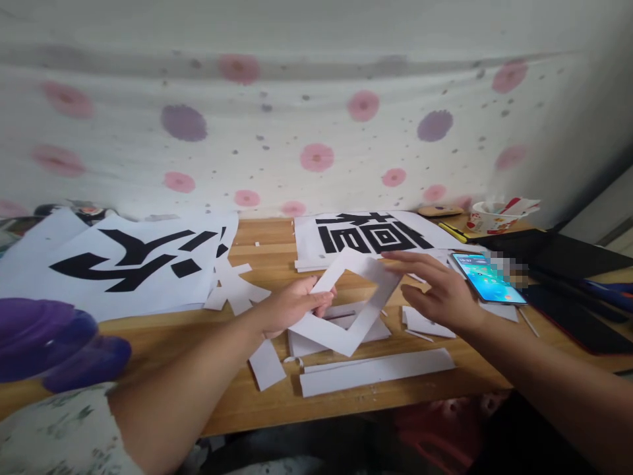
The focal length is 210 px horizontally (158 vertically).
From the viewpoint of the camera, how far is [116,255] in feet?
1.565

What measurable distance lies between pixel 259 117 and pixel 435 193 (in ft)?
1.926

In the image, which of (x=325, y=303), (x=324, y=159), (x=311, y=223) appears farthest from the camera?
(x=311, y=223)

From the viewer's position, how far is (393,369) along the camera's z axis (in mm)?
256

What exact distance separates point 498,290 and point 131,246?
80.1 cm

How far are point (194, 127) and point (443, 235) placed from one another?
2.260 feet

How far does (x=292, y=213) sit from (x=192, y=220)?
30.3 cm

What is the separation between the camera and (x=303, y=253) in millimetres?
497

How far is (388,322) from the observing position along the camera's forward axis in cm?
32.5

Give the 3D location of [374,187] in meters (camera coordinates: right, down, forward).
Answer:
(0.181, -0.206, 0.642)

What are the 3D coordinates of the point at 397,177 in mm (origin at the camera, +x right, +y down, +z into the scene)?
(252, -244, 633)

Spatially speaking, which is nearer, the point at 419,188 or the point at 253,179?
the point at 253,179

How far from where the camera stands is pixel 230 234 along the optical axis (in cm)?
58.2

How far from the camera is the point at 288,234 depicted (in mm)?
581

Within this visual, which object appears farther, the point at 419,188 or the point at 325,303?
the point at 419,188

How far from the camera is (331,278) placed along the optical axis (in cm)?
28.0

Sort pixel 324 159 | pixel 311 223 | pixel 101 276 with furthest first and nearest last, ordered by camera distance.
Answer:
pixel 311 223, pixel 324 159, pixel 101 276

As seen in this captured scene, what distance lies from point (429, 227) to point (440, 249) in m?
0.133

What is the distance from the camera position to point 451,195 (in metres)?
0.705

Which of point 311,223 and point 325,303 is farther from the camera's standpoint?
point 311,223

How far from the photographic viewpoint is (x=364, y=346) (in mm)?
291

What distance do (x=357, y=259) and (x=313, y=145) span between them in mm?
441

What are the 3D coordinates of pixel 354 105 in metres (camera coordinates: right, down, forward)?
(0.089, -0.402, 0.480)
